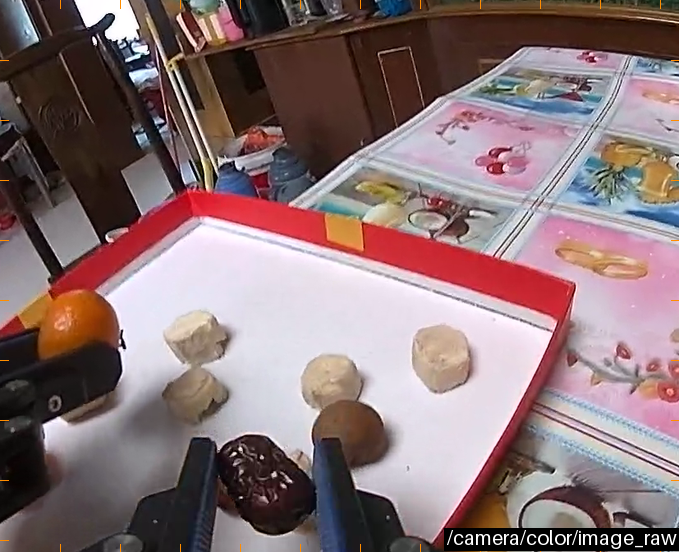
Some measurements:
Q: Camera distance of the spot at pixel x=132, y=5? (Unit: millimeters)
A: 1897 mm
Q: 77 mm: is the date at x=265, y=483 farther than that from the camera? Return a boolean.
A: True
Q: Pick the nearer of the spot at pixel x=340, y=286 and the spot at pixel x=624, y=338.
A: The spot at pixel x=624, y=338
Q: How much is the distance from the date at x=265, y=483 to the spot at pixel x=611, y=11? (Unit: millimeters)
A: 1250 mm
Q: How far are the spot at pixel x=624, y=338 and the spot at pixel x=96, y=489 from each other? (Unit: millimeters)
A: 231 mm
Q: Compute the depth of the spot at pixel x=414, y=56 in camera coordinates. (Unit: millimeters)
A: 1345 mm
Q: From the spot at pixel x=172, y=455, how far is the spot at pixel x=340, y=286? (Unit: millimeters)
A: 115 mm
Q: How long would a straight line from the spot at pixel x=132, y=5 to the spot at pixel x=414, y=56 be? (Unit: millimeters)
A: 1370 mm
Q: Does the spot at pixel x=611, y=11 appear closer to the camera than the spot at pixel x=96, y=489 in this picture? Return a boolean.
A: False
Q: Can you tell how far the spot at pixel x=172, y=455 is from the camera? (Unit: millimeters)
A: 183 mm
